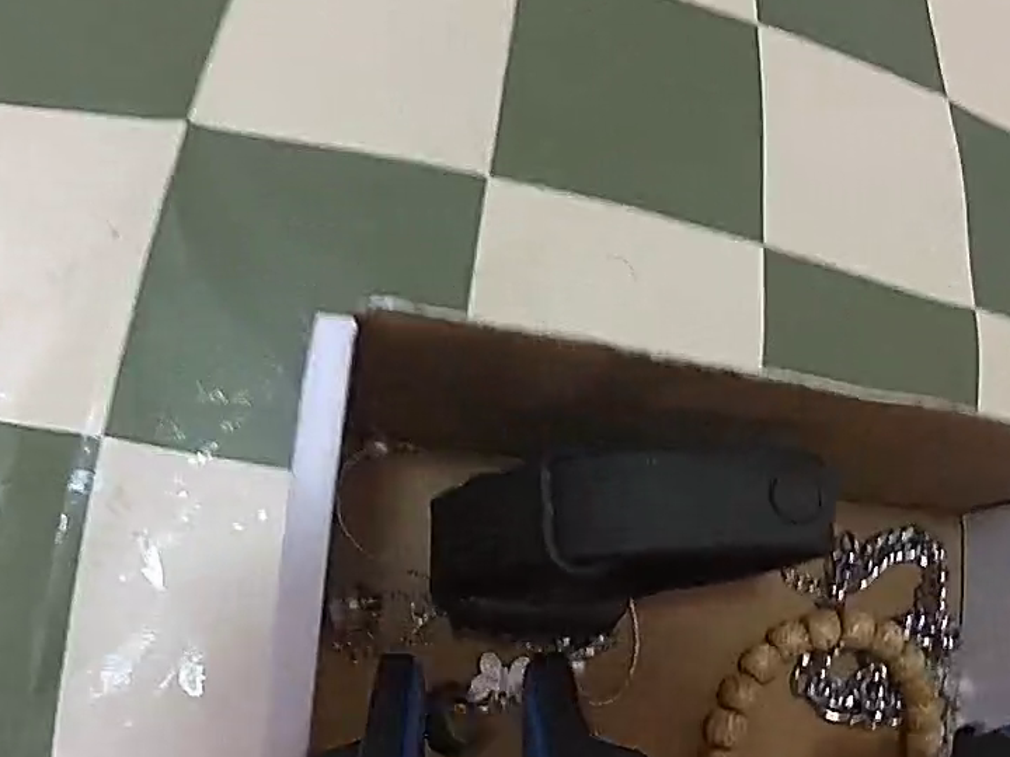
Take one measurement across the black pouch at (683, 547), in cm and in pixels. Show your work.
Actual size ≈ 7.2 cm
Endpoints: (430, 549), (832, 546)
Apparent size = sqrt((832 - 430)^2 + (549 - 546)^2) = 402 px
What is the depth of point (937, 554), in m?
0.20
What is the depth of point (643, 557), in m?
0.14
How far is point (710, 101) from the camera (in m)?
0.21
